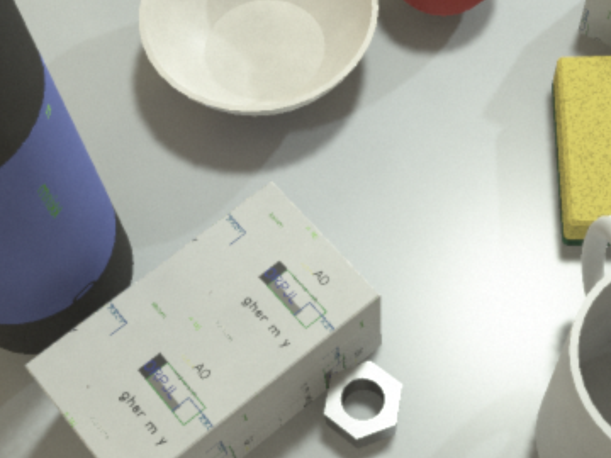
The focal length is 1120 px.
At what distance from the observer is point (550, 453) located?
1.543 feet

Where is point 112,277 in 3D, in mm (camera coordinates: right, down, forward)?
(-90, 23, 522)

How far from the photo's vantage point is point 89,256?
19.28 inches

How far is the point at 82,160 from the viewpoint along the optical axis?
0.463m

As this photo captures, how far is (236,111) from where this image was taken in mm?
547

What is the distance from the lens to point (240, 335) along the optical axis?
46.8 cm

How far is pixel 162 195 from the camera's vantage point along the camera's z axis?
570mm

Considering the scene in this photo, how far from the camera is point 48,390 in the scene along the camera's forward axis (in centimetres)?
46.2

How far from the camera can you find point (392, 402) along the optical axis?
1.622 feet

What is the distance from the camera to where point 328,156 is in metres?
0.574
